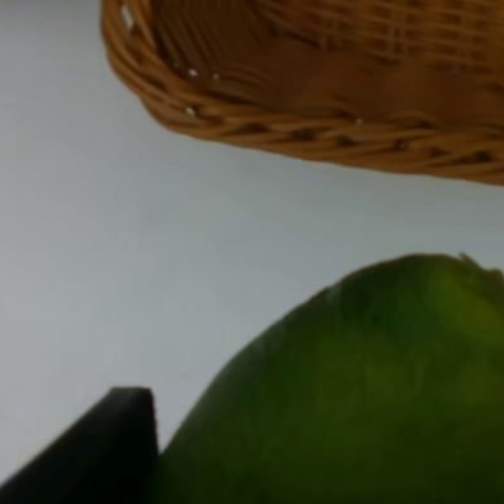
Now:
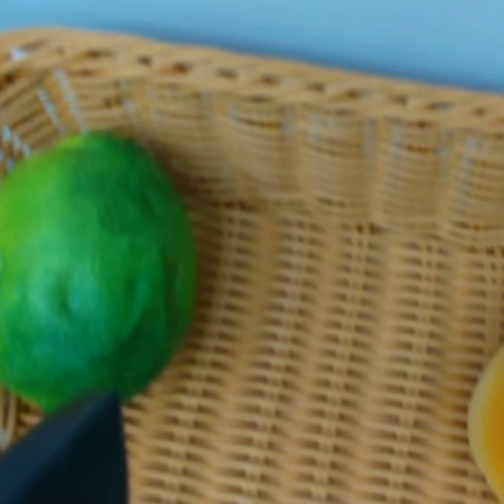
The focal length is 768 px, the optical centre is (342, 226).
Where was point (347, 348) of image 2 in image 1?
out of view
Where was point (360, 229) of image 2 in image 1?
out of view
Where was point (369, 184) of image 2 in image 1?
out of view
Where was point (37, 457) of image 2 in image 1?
on the gripper
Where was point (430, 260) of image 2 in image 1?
out of view
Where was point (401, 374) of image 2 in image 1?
out of view
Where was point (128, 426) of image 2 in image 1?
on the gripper
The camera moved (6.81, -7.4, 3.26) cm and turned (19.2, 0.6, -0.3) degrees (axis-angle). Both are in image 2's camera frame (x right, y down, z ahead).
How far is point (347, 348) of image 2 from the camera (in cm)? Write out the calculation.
In image 1: out of view, so can't triangulate
Depth ≈ 29.1 cm
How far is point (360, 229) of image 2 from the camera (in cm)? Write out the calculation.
In image 1: out of view, so can't triangulate
Depth ≈ 30.2 cm
